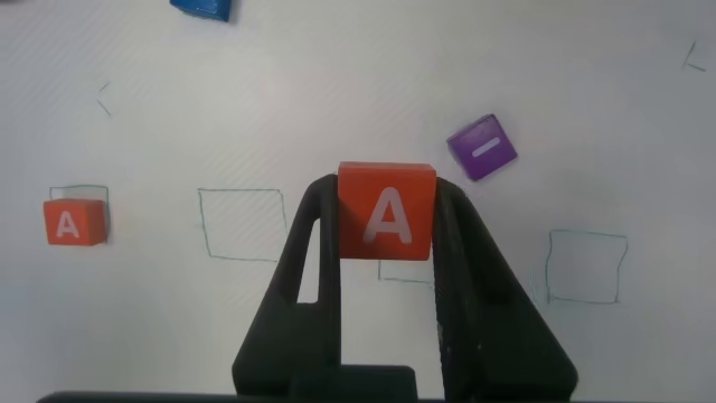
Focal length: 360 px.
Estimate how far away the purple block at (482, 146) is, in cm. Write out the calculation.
Physical size: about 3.0 cm
Edges: (458, 162), (504, 134)
Apparent size = sqrt((504 - 458)^2 + (162 - 134)^2) = 54 px
Depth = focal length * physical size / apparent size = 360 * 3.0 / 54 = 20.0 cm
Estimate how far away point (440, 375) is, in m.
0.259
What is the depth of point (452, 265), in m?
0.089
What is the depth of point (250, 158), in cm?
23.8
